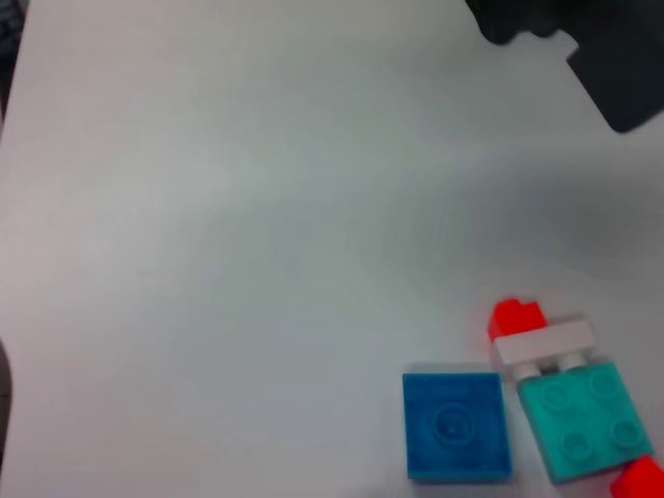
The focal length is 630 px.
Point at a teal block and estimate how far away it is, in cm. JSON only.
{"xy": [588, 431], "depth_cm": 19.7}
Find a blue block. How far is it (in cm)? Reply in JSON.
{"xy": [458, 441], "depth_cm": 19.7}
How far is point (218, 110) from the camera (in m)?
0.29
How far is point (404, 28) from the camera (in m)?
0.31
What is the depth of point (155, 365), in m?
0.23
